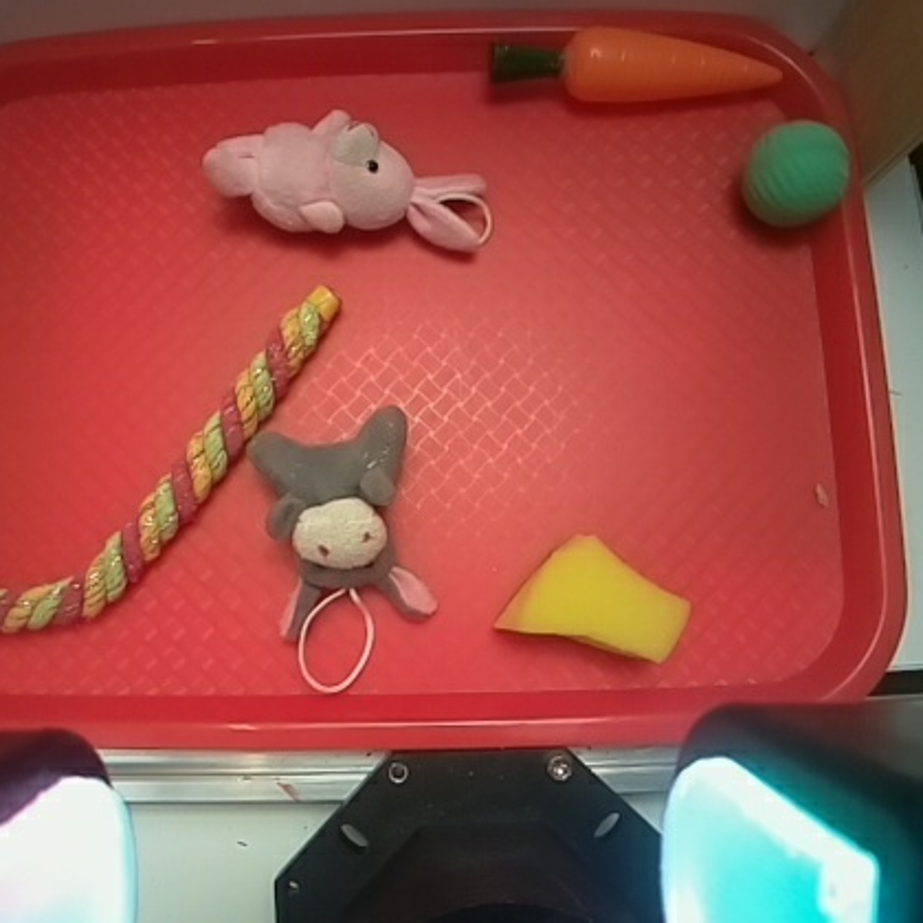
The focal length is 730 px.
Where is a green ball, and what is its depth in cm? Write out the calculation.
Position in the image: (794, 168)
Edge pixels: (743, 174), (849, 174)
Apparent size = 849 - 743 = 106 px
Real size ≈ 4.2 cm
Distance = focal length * real size / apparent size = 730 * 4.2 / 106 = 28.9 cm
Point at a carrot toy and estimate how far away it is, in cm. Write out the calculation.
Position in the image: (658, 67)
Edge pixels: (636, 31), (636, 102)
Apparent size = 102 - 31 = 71 px
Real size ≈ 2.9 cm
Distance = focal length * real size / apparent size = 730 * 2.9 / 71 = 29.8 cm
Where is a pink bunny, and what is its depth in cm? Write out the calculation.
Position in the image: (315, 172)
Edge pixels: (203, 158), (487, 191)
Apparent size = sqrt((487 - 203)^2 + (191 - 158)^2) = 286 px
Real size ≈ 11.9 cm
Distance = focal length * real size / apparent size = 730 * 11.9 / 286 = 30.4 cm
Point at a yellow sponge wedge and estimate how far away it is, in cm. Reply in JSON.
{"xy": [598, 603], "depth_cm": 27.3}
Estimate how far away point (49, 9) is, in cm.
30.7
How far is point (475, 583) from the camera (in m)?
0.300
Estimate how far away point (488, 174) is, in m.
0.317
